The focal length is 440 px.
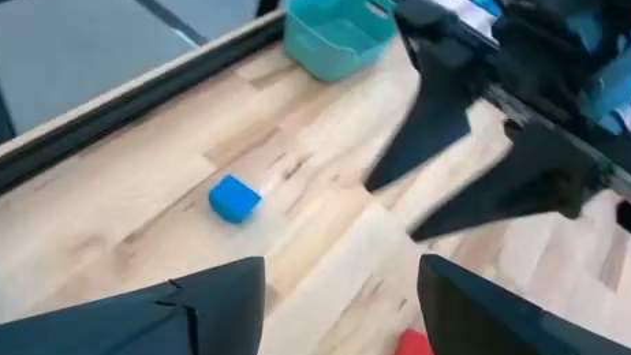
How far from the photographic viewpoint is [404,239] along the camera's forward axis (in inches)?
17.48

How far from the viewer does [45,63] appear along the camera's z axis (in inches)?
61.66

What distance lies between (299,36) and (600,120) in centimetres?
38.7

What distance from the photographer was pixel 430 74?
9.24 inches

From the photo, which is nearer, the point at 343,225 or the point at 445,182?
the point at 343,225

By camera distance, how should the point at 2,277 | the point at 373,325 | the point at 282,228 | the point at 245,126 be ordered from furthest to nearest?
1. the point at 245,126
2. the point at 282,228
3. the point at 373,325
4. the point at 2,277

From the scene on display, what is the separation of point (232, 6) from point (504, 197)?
2.124m

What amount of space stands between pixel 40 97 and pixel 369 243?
1466 mm

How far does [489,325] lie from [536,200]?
0.532 ft

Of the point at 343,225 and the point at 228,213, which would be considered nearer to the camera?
the point at 228,213

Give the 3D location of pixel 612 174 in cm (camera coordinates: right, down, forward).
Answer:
(12.0, -0.1, 18.3)

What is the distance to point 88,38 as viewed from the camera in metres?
1.705

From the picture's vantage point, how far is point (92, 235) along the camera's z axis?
1.155ft

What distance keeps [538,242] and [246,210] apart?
33.0cm

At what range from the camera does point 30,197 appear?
35.6 cm

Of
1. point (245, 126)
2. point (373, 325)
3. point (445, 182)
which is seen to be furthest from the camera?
point (445, 182)

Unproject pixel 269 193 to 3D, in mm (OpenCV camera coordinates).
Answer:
(-45, 16, 430)

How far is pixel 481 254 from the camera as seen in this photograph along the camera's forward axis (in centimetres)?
46.0

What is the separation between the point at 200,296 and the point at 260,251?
31.9cm

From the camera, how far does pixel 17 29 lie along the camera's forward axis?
162.7cm

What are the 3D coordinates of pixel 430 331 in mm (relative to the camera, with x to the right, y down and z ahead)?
(25, 33, 95)

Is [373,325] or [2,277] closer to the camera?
[2,277]

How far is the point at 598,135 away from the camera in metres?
0.190
